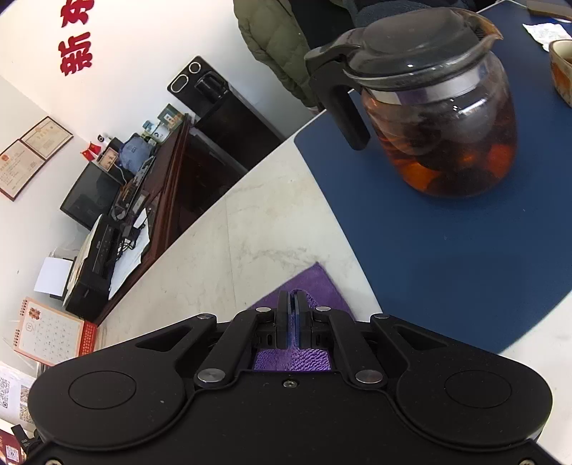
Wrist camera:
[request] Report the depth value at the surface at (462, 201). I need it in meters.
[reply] 0.189 meters
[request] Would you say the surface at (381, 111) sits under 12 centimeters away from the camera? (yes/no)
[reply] no
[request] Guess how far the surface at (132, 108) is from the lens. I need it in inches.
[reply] 58.0 inches
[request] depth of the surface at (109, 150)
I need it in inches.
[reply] 60.3 inches
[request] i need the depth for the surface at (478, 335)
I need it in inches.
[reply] 5.5 inches
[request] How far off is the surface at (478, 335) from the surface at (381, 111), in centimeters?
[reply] 16.9 centimeters
